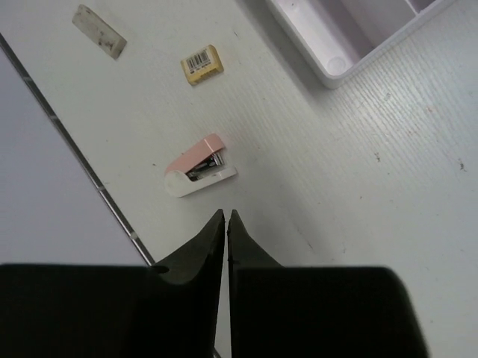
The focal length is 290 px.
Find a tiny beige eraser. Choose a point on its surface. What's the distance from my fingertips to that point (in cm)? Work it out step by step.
Where the fingertips would meet: at (226, 216), depth ≈ 14.9 cm
Tiny beige eraser: at (90, 24), depth ≈ 27.8 cm
Ahead = object depth - fingertip depth = 27.8 - 14.9 = 12.9 cm
Right of the fingertips ≈ -13.6 cm
Down from the fingertips ≈ -17.0 cm
Total distance = sqrt(ahead^2 + right^2 + down^2) = sqrt(12.9^2 + (-13.6)^2 + (-17.0)^2) = 25.3 cm
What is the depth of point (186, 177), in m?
0.265
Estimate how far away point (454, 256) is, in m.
0.241
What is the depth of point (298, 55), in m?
0.245
